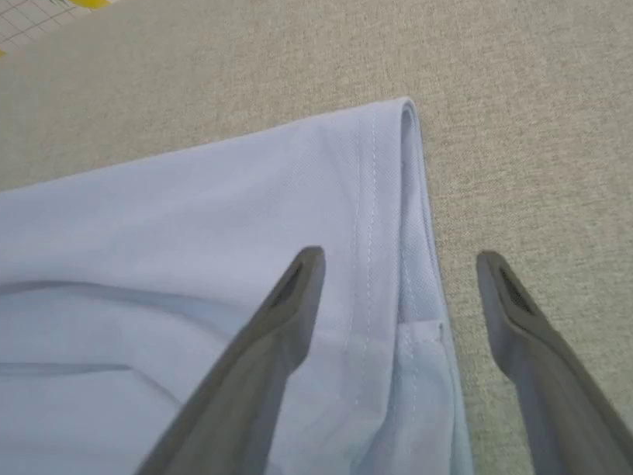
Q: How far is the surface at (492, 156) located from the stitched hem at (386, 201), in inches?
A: 1.9 in
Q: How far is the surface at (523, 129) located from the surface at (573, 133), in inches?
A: 0.7 in
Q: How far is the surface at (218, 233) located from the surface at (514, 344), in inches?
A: 5.0 in
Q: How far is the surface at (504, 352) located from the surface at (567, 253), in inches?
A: 2.5 in
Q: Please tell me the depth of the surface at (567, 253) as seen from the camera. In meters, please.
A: 0.121 m
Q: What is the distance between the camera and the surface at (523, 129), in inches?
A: 5.6 in
